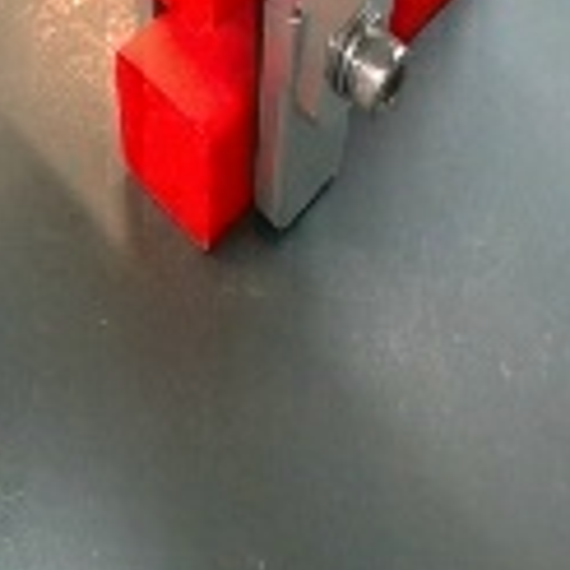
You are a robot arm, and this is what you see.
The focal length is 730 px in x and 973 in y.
Question: Which is further into the scene, pixel (271,25) or pixel (81,159)?
Answer: As for pixel (271,25) and pixel (81,159), the farther away is pixel (81,159).

Question: Which is further into the scene, pixel (257,419) or pixel (81,104)?
Answer: As for pixel (257,419) and pixel (81,104), the farther away is pixel (81,104).

Question: Which is further into the scene, pixel (99,498) or pixel (331,169)?
Answer: As for pixel (99,498) and pixel (331,169), the farther away is pixel (331,169).

Question: Give the depth of pixel (326,354) relative to the camera. (in centimetres) Round it.
Answer: Pixel (326,354) appears at a camera distance of 13 cm.

